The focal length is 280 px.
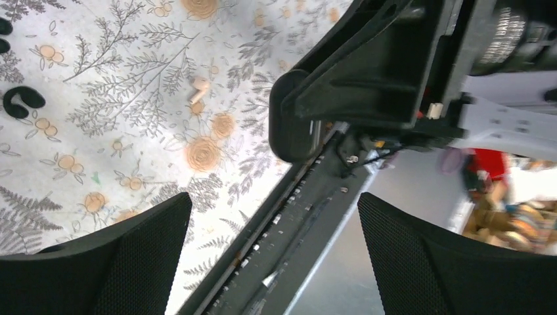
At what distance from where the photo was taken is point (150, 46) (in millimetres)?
281

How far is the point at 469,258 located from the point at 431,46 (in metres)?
0.12

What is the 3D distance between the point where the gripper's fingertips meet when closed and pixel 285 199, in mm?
262

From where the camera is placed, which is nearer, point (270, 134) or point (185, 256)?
point (270, 134)

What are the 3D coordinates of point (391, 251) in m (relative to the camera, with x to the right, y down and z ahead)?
(0.043, 0.035, 0.107)

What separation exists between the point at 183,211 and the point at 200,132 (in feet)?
0.65

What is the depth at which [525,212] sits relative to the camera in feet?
9.23

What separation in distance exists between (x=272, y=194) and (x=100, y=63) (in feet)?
0.82

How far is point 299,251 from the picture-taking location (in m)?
0.43

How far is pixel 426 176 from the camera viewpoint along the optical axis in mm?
652

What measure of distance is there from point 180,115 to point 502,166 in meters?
0.85

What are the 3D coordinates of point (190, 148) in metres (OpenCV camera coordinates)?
(-0.100, -0.013, 0.317)

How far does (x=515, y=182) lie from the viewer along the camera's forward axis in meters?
2.82

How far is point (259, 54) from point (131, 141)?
0.18m

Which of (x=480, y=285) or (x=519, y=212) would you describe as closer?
(x=480, y=285)

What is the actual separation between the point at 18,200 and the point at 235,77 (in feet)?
0.78

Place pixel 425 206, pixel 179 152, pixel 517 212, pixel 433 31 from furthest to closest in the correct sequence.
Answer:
pixel 517 212, pixel 425 206, pixel 179 152, pixel 433 31

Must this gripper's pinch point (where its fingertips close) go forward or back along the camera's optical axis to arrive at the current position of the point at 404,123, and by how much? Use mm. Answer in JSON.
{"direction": "forward", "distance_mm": 19}

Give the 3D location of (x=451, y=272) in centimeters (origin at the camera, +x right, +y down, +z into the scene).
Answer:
(4.4, 2.9, 7.1)

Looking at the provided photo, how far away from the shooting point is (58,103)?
24.3 centimetres

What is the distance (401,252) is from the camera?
0.324 ft

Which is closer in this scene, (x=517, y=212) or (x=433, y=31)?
(x=433, y=31)

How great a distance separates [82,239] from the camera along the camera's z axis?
8.1 centimetres

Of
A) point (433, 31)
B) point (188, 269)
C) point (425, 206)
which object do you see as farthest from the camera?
point (425, 206)

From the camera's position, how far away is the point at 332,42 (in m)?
0.18

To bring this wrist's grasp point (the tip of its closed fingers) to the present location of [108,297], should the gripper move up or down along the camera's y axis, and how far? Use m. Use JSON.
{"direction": "down", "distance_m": 0.019}

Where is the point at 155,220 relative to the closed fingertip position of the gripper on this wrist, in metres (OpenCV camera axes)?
(-0.044, 0.004, -0.045)
